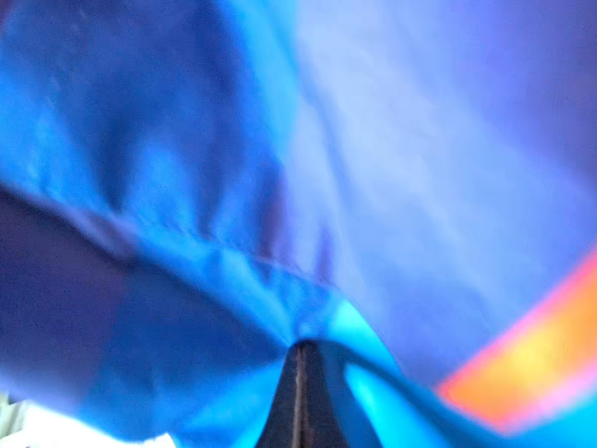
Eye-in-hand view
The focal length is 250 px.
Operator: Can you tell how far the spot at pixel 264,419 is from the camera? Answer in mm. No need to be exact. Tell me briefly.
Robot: From the viewpoint of this photo, the spot at pixel 264,419 is 106mm away.
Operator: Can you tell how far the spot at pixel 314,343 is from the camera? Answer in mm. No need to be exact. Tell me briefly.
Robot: From the viewpoint of this photo, the spot at pixel 314,343 is 95mm away.
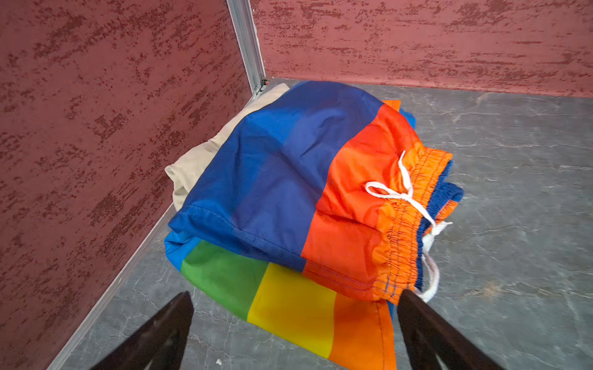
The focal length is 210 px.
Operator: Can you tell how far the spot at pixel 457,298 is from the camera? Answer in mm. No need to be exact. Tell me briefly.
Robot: From the viewpoint of this photo, the spot at pixel 457,298 is 205mm away.
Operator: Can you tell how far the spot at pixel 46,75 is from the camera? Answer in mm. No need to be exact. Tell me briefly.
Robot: From the viewpoint of this photo, the spot at pixel 46,75 is 211mm away.
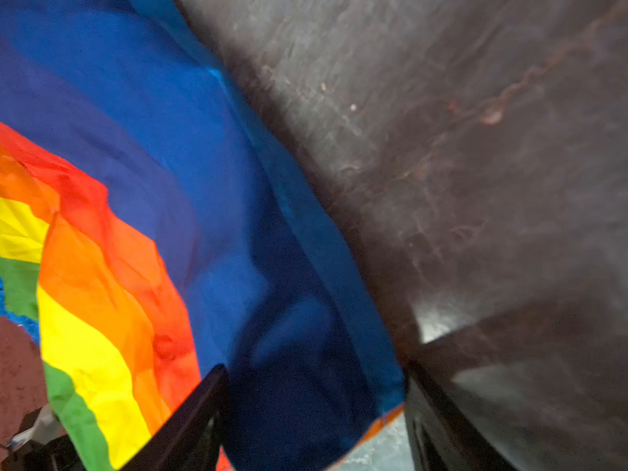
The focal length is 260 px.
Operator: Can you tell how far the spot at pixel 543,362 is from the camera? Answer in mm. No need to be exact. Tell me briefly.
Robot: From the viewpoint of this photo, the spot at pixel 543,362 is 72mm away.
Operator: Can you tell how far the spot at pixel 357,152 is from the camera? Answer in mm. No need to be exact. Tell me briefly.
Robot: From the viewpoint of this photo, the spot at pixel 357,152 is 91mm away.
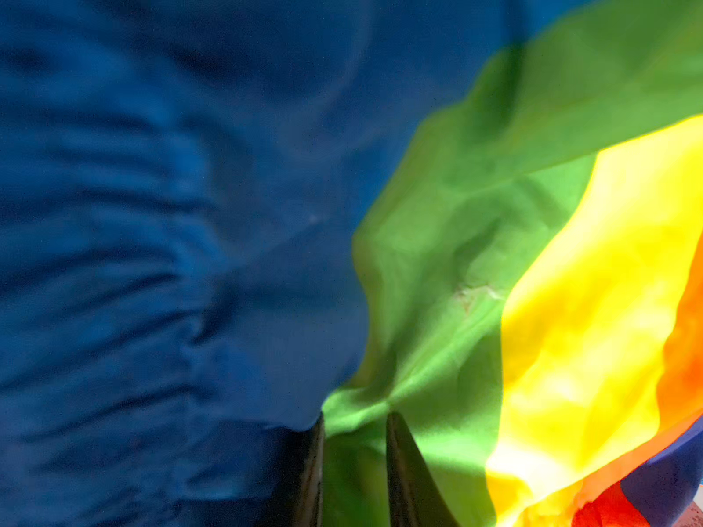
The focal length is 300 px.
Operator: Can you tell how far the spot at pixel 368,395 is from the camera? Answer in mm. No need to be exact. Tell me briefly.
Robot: From the viewpoint of this photo, the spot at pixel 368,395 is 90mm away.
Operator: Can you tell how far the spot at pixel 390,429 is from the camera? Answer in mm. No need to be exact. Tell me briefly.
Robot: From the viewpoint of this photo, the spot at pixel 390,429 is 86mm away.
